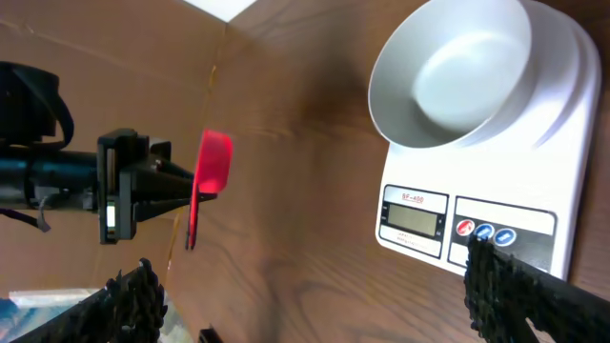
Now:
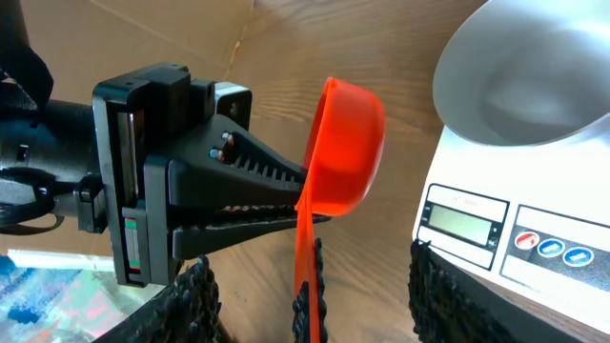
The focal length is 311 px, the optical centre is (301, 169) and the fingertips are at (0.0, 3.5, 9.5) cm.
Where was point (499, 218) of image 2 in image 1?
[442, 210]
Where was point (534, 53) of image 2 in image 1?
[447, 64]
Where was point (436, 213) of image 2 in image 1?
[392, 212]
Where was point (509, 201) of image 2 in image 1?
[448, 194]
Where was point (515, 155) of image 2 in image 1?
[448, 153]
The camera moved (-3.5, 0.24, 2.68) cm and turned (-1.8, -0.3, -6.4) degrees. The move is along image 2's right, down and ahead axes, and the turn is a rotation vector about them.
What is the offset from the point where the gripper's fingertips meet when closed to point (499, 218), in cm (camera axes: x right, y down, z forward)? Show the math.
Match in image 1: (442, 210)
Lens distortion: small
With the camera's turn undone = (442, 210) rotated by (1.8, 0.3, 6.4) degrees = (438, 216)
Shift in x = 438 - 499 = -61 px
Pixels from centre = 438 - 301 = 137 px
Depth = (focal length * move right - pixels from centre * move ahead) / shift = (311 * (-3.5) - 137 * 2.68) / (-61) = (-1088.5 - 367.16) / (-61) = -1455.66 / (-61) = 23.9 cm
Right of the camera: about 15.4 cm
Down from the camera: about 3.8 cm
Offset = (right, down, depth) - fingertips = (15.4, 3.8, 23.9) - (0.0, 3.5, 9.5) = (15.4, 0.3, 14.4) cm
Between the fingers? no
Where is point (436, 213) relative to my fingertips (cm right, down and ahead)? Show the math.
Match in image 1: (392, 212)
Lens distortion: small
With the camera's turn undone = (392, 212) rotated by (1.8, 0.3, 6.4) degrees = (389, 212)
Shift in x = 389 - 436 = -47 px
Pixels from centre = 389 - 301 = 88 px
Depth = (focal length * move right - pixels from centre * move ahead) / shift = (311 * (-3.5) - 88 * 2.68) / (-47) = (-1088.5 - 235.84) / (-47) = -1324.34 / (-47) = 28.2 cm
Right of the camera = (x - centre x) * depth / focal length = (436 - 301) * 28.2 / 311 = 12.2 cm
Down from the camera = (y - centre y) * depth / focal length = (213 - 169) * 28.2 / 311 = 4.0 cm
Offset = (right, down, depth) - fingertips = (12.2, 4.0, 28.2) - (0.0, 3.5, 9.5) = (12.2, 0.5, 18.7) cm
Between the fingers? no
